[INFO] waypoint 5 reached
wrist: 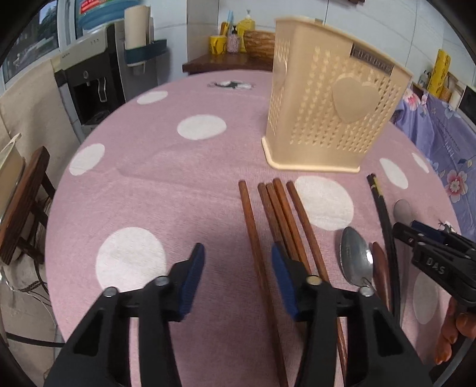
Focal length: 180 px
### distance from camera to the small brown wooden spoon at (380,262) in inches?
4.8 in.

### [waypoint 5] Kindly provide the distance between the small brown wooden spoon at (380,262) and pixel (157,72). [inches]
37.5 in.

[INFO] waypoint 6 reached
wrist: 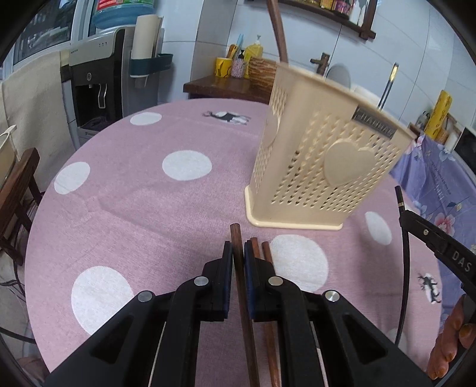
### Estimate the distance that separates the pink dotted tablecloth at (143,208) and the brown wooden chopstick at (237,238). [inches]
4.5 in.

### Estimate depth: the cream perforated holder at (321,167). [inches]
5.4 in.

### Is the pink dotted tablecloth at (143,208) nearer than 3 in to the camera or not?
No.

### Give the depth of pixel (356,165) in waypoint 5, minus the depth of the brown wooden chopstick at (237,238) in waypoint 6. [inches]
2.6 in.

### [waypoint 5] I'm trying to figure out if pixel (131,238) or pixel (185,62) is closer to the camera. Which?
Pixel (131,238).

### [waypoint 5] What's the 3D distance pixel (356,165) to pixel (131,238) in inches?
10.5 in.

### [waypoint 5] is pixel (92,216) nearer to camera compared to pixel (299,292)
No.

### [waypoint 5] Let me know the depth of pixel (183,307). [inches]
2.4 in.

